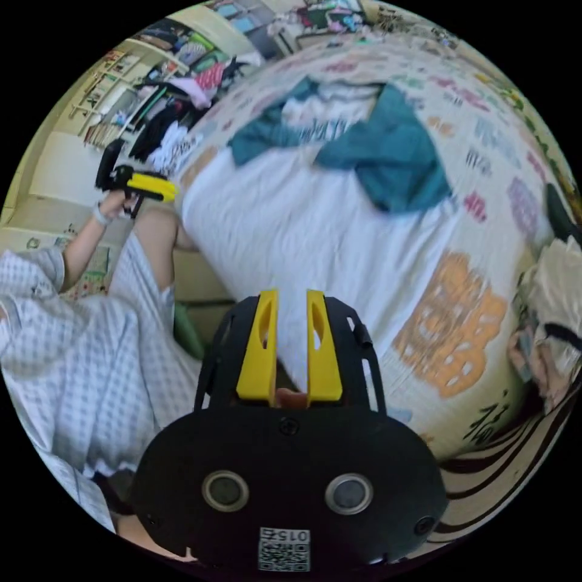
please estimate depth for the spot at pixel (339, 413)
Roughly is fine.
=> 5cm
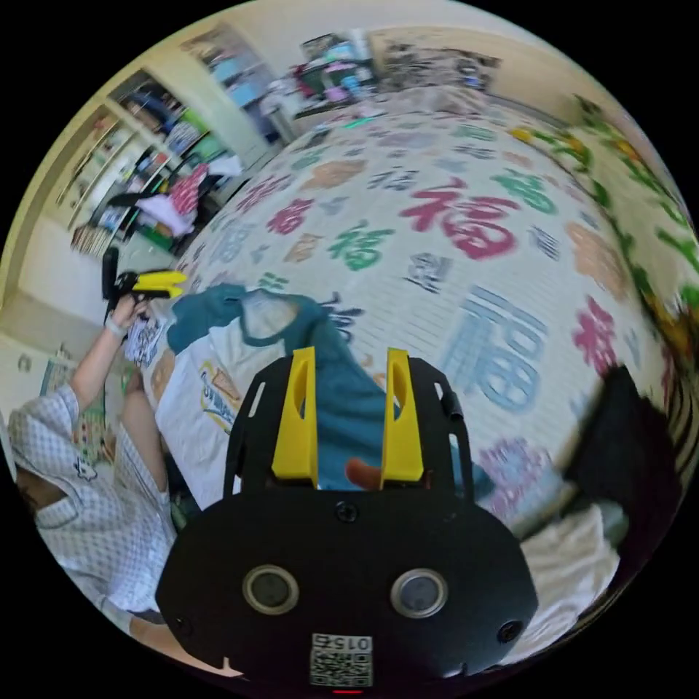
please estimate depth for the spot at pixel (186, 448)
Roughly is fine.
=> 35cm
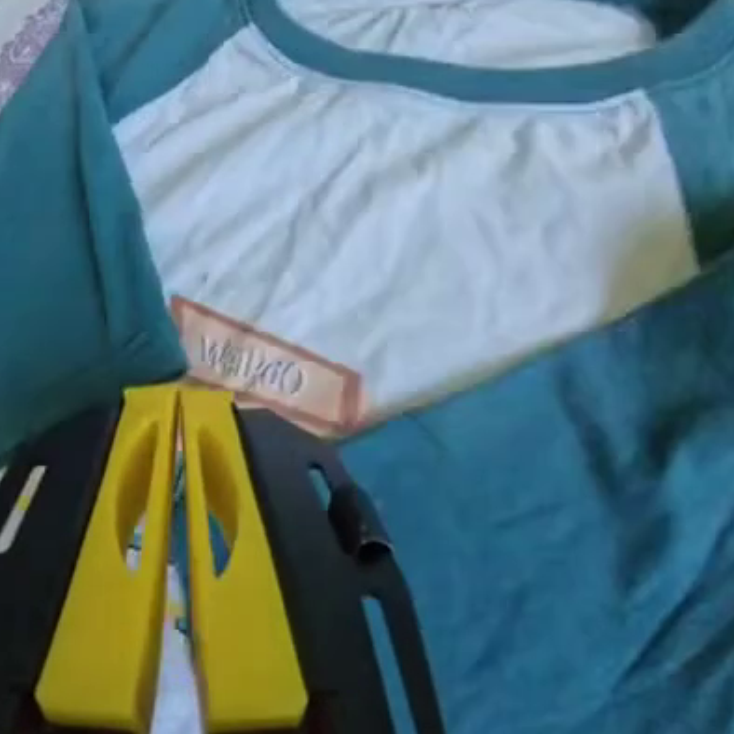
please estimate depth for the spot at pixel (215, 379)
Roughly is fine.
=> 17cm
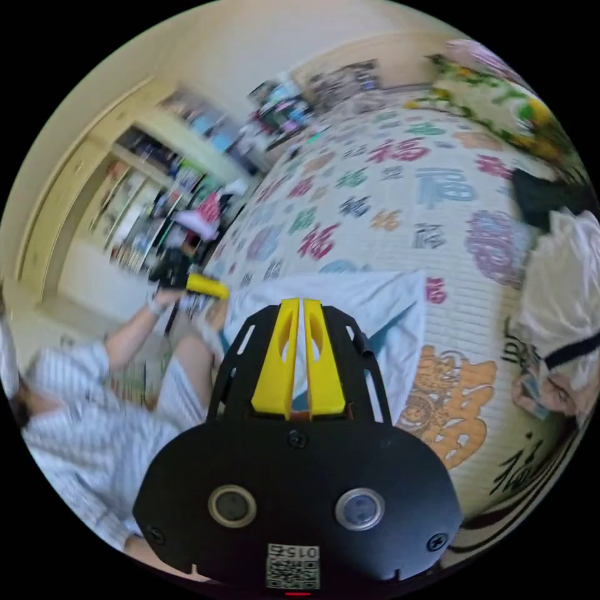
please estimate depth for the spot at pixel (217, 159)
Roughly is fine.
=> 170cm
